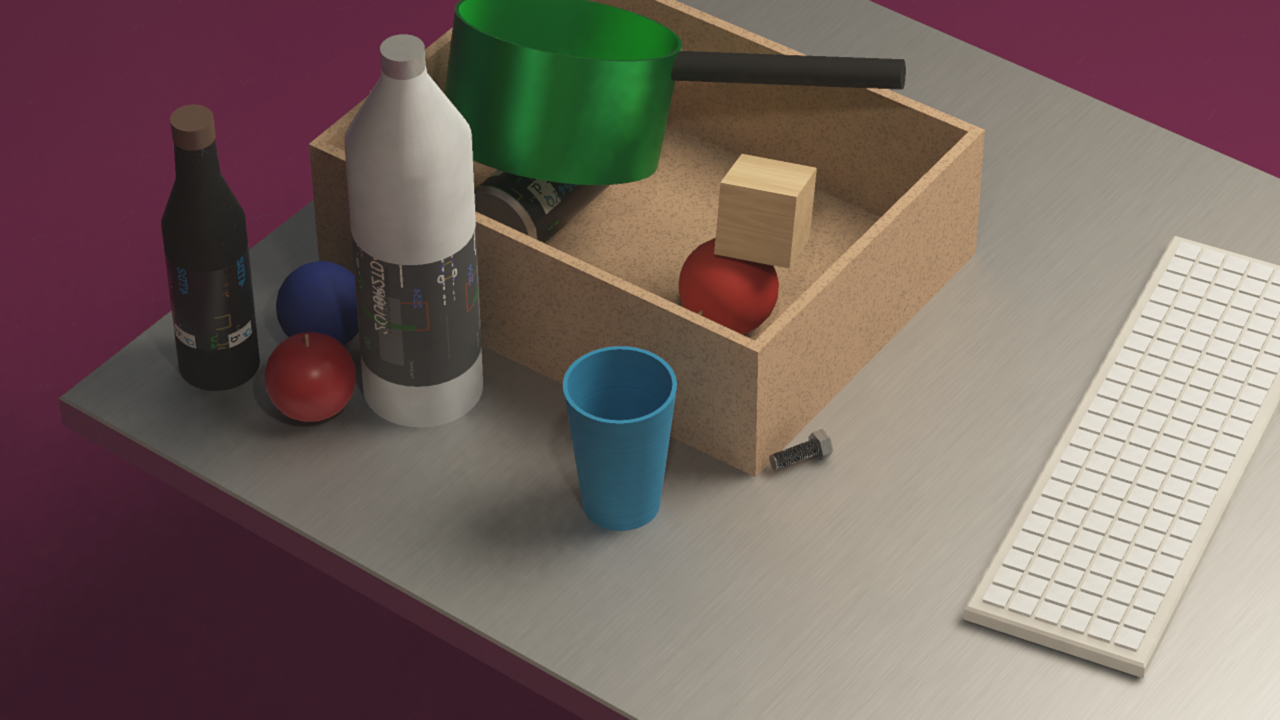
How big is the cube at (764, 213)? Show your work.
Real span ~ 7.6 cm
Opposite edges: (755, 261), (774, 160)
Span in the image = sqrt((774 - 755)**2 + (261 - 160)**2) = 103 px
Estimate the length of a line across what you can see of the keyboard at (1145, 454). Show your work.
Real span ~ 13.3 cm
Opposite edges: (1072, 417), (1232, 499)
Span in the image = sqrt((1232 - 1072)**2 + (499 - 417)**2) = 180 px
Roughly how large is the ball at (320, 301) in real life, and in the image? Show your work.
Real span ~ 5.8 cm
Opposite edges: (278, 294), (356, 307)
Span in the image = sqrt((356 - 278)**2 + (307 - 294)**2) = 79 px
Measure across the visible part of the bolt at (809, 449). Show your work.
Real span ~ 4.5 cm
Opposite edges: (773, 467), (830, 439)
Span in the image = sqrt((830 - 773)**2 + (467 - 439)**2) = 64 px
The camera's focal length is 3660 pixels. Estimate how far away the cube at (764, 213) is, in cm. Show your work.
Depth = focal length * real span / span in the image = 3660 * 7.6 / 103 = 270.1 cm
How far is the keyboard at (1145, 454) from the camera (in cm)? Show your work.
Depth = focal length * real span / span in the image = 3660 * 13.3 / 180 = 270.4 cm
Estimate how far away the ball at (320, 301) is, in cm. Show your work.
Depth = focal length * real span / span in the image = 3660 * 5.8 / 79 = 268.7 cm
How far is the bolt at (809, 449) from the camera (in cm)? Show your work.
Depth = focal length * real span / span in the image = 3660 * 4.5 / 64 = 257.3 cm
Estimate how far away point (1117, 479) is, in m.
2.587
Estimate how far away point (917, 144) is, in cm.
275.0
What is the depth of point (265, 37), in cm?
401.0
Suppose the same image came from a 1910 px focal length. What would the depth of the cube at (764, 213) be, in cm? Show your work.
Depth = focal length * real span / span in the image = 1910 * 7.6 / 103 = 140.9 cm
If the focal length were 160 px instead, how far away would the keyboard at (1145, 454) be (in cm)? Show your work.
Depth = focal length * real span / span in the image = 160 * 13.3 / 180 = 11.8 cm
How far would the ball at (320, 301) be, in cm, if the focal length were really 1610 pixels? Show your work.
Depth = focal length * real span / span in the image = 1610 * 5.8 / 79 = 118.2 cm
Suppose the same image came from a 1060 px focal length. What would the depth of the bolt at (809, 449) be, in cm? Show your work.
Depth = focal length * real span / span in the image = 1060 * 4.5 / 64 = 74.5 cm
